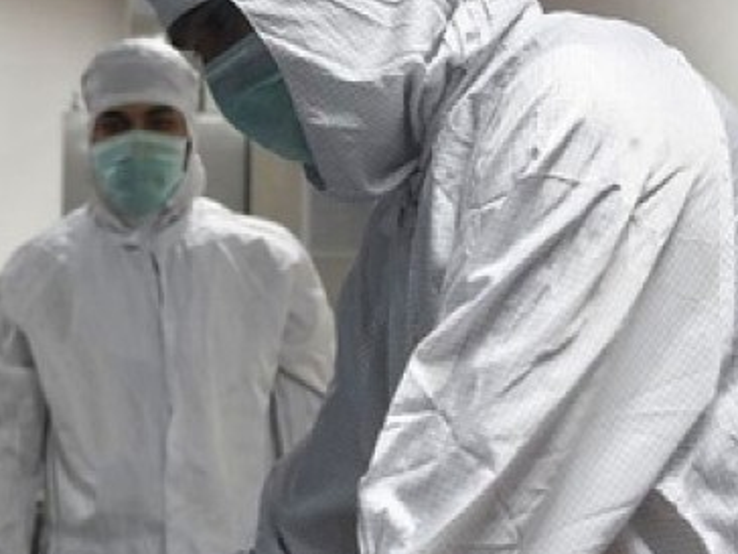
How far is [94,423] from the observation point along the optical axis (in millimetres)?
2731

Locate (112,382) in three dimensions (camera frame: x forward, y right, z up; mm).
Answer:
(2752, -432, -178)

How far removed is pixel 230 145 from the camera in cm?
422

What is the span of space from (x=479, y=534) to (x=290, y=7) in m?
0.37

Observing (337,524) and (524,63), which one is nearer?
(524,63)

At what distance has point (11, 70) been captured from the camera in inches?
203

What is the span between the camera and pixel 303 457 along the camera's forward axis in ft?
4.26

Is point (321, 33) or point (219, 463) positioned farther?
point (219, 463)

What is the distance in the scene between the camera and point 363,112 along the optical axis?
1048 mm

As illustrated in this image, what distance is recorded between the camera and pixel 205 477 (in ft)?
8.90

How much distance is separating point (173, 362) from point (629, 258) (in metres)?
1.95

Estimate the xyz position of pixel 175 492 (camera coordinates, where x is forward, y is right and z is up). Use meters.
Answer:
(2.71, -0.32, -0.36)

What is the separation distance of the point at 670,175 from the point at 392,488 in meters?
0.23

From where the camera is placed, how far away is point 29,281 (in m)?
2.79

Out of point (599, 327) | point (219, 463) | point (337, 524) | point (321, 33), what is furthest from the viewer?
point (219, 463)

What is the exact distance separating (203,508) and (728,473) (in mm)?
1848

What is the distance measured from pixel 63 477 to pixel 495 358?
1.99 m

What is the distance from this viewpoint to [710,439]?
3.12 feet

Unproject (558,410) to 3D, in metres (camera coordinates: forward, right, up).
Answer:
(0.86, 0.10, -0.07)

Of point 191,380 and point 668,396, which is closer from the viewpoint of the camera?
point 668,396

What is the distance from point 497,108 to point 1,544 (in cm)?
194

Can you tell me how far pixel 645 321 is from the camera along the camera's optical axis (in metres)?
0.91

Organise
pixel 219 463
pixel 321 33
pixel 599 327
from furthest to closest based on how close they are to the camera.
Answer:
pixel 219 463 → pixel 321 33 → pixel 599 327
